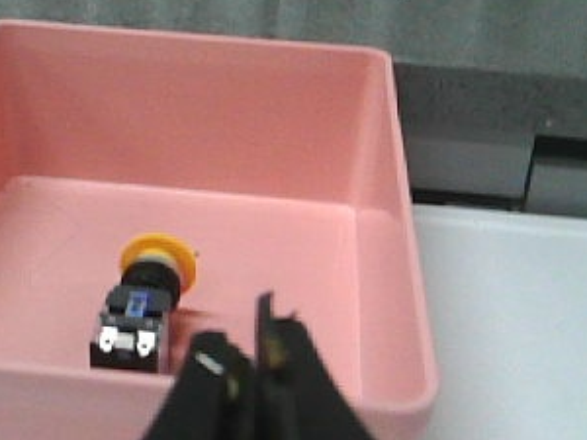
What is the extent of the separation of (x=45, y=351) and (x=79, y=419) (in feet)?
0.534

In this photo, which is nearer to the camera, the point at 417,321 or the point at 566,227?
the point at 417,321

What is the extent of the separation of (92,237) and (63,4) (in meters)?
0.173

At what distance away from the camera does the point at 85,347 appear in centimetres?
45.8

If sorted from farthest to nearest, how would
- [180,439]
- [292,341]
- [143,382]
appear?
[143,382]
[292,341]
[180,439]

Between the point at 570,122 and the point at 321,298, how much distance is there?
0.643 ft

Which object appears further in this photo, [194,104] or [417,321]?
[194,104]

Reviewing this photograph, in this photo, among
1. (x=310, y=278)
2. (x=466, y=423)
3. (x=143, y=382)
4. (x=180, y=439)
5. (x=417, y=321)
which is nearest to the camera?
(x=180, y=439)

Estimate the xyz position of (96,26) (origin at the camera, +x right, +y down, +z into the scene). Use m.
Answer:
(-0.116, -0.114, 0.558)

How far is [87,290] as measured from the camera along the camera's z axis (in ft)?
1.629

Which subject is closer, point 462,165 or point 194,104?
point 194,104

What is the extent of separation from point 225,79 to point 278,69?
0.032 meters

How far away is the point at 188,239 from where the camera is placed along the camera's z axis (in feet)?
1.805

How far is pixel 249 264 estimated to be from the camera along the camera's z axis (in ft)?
1.745

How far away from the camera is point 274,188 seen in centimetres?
59.7

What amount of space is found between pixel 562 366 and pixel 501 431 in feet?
0.202

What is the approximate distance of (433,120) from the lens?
59.3 centimetres

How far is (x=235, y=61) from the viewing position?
0.558 meters

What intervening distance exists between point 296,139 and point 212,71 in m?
0.066

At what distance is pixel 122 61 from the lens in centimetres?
55.9

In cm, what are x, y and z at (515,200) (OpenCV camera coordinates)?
(14.1, -1.3, 62.8)

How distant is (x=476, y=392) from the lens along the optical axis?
461 mm

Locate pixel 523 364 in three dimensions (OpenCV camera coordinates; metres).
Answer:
(0.110, 0.069, 0.482)
